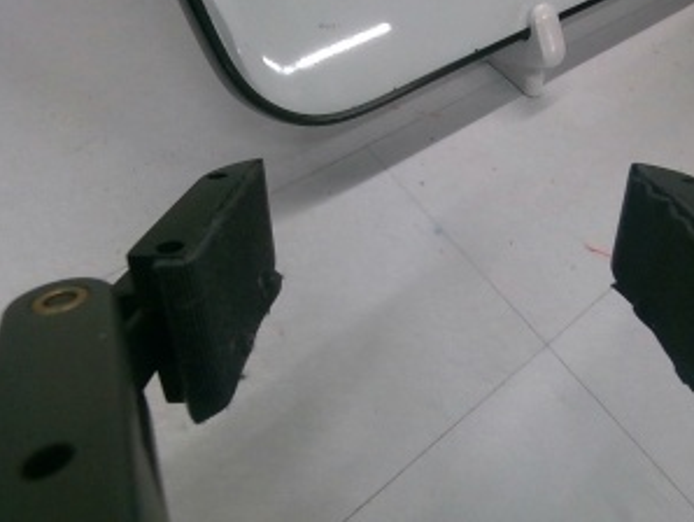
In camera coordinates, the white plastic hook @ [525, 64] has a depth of 197 mm.
